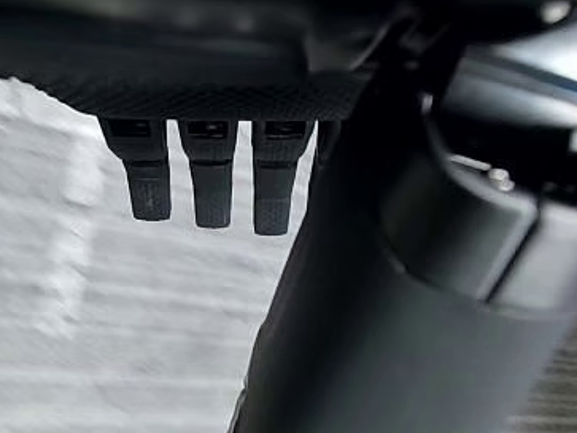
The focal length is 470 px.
larger camera distance the spot at (541, 304) or the spot at (104, 366):
The spot at (104, 366)
nearer to lens (the spot at (26, 210) / the spot at (309, 409)):
The spot at (309, 409)
camera-nearest of the spot at (506, 169) and the spot at (72, 155):
The spot at (506, 169)
the spot at (188, 61) depth estimate:
5.3 centimeters
dist the spot at (506, 169) to the spot at (541, 304):
1.3 centimeters
